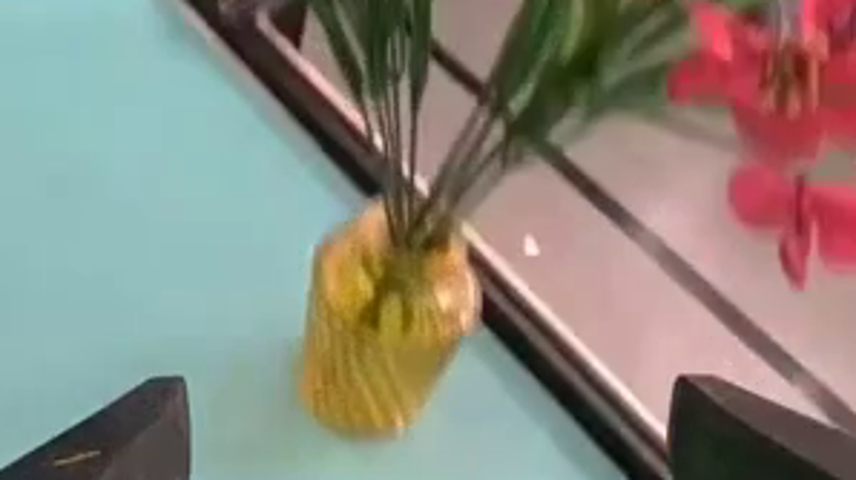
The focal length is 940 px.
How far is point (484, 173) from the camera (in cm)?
33.6
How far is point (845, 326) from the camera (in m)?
2.057
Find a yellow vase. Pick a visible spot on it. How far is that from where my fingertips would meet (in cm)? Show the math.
Where the fingertips would meet: at (452, 415), depth ≈ 10.9 cm
Yellow vase: at (383, 323), depth ≈ 37.6 cm
Ahead = object depth − fingertip depth = 37.6 − 10.9 = 26.7 cm
Right of the fingertips ≈ -0.2 cm
Down from the fingertips ≈ 0.8 cm
Straight-line distance = √(ahead² + right² + down²) = √(26.7² + (-0.2)² + 0.8²) = 26.7 cm
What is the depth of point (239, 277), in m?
0.476
